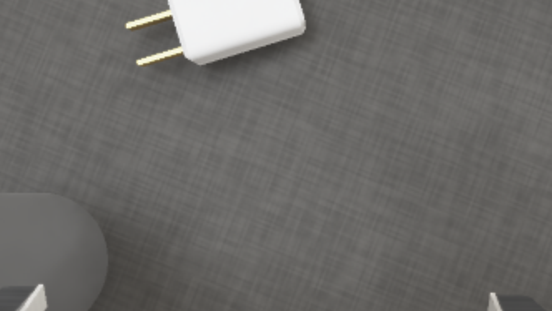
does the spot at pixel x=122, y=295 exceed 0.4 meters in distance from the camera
Nope
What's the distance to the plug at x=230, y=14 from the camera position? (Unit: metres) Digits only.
0.195
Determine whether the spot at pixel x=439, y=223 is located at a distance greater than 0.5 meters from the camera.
Nope
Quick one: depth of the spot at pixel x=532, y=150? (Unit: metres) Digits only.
0.210
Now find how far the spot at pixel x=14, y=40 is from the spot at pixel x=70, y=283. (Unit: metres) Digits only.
0.093
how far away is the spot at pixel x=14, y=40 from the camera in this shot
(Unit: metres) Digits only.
0.220
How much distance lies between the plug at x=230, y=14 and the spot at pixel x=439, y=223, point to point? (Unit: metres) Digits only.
0.101
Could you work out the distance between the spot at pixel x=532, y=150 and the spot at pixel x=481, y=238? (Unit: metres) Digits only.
0.036
